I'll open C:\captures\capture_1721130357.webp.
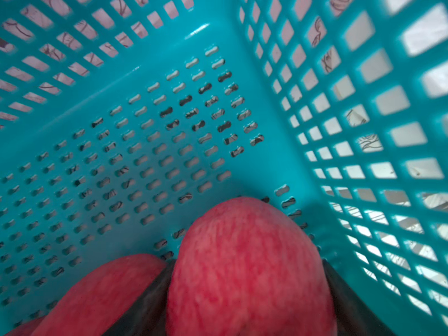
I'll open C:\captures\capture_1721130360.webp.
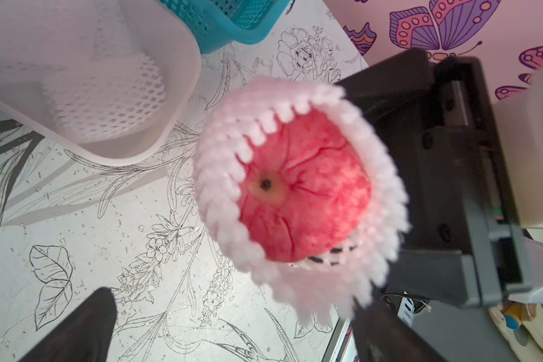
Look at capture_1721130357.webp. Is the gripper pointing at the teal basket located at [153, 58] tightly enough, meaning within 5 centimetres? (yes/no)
No
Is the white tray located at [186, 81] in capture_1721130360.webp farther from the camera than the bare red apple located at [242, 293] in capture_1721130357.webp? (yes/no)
Yes
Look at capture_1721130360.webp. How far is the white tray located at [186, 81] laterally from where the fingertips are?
Left by 5.0 centimetres
